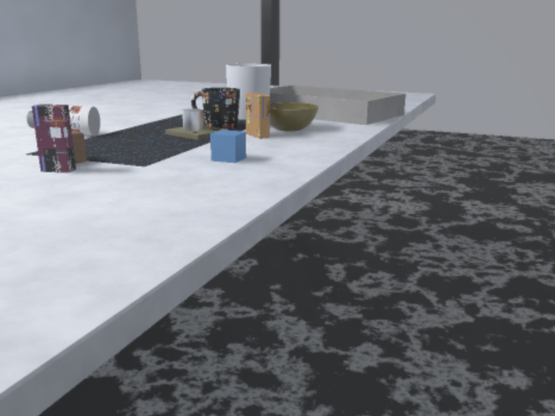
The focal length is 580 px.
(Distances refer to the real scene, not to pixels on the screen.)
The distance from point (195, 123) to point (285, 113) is 16.1 cm.
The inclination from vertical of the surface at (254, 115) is 0°.
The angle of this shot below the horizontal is 17°.
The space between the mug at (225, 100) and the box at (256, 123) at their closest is 4.8 cm.
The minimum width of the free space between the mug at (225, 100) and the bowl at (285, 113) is 3.8 cm.
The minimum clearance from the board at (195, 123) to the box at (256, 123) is 3.1 cm.
